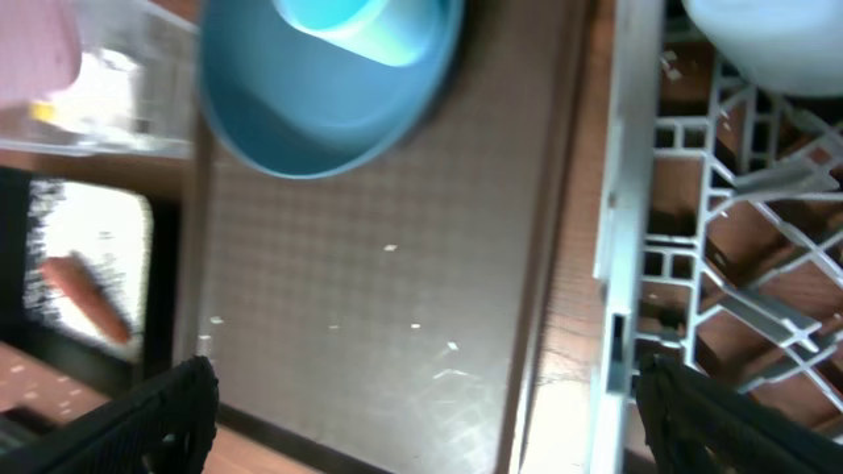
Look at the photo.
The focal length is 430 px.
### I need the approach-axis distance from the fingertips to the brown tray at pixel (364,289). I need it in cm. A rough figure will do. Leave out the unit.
19

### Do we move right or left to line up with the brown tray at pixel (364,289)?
left

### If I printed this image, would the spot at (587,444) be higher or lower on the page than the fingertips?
lower

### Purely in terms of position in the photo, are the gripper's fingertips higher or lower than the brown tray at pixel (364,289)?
lower

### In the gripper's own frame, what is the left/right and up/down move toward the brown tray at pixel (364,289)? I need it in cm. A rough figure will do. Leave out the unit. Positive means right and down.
(-4, 9)

